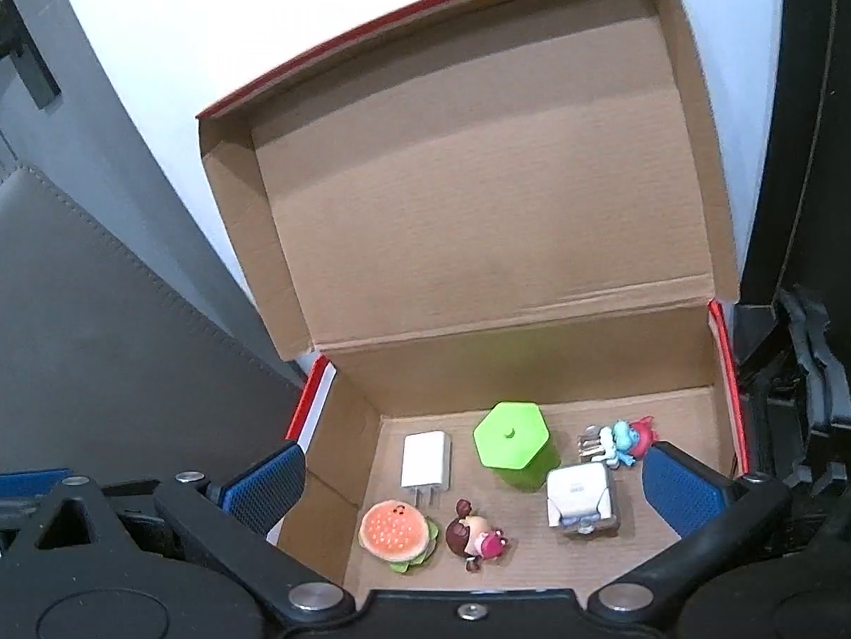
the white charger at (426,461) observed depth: 16.2 inches
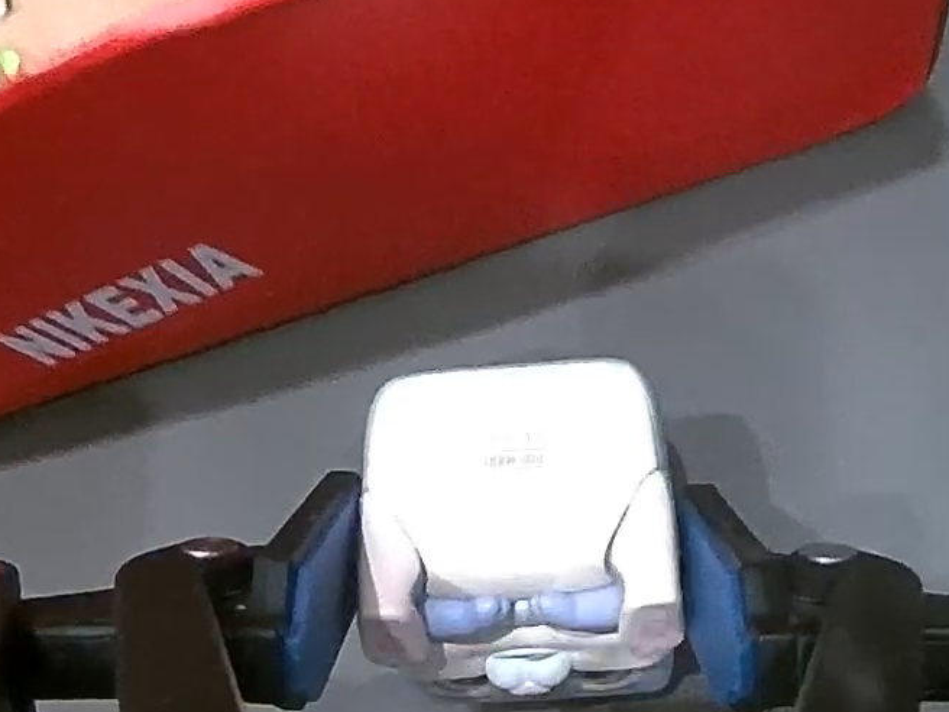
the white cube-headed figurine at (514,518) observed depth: 4.7 inches
